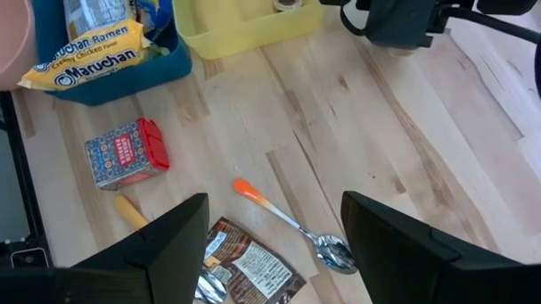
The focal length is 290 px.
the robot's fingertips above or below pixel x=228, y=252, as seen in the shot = above
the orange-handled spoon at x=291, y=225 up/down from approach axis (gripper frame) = down by 142 millimeters
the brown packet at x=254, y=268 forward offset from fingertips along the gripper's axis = 174 millimeters
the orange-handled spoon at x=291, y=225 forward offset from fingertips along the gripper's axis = 200 millimeters
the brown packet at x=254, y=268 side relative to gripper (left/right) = left
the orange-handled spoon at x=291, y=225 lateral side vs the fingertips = right
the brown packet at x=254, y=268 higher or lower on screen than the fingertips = lower
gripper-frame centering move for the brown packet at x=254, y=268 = left by 11 millimeters, down by 183 millimeters
